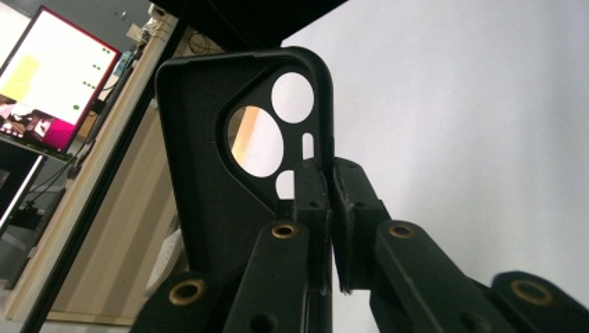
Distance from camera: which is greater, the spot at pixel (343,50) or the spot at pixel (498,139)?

spot at pixel (343,50)

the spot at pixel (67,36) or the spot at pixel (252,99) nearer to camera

spot at pixel (252,99)

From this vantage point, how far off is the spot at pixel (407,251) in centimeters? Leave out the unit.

6.4

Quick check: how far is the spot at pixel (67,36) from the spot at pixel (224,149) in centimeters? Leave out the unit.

177.9

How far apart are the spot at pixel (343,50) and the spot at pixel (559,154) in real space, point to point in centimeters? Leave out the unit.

30.3

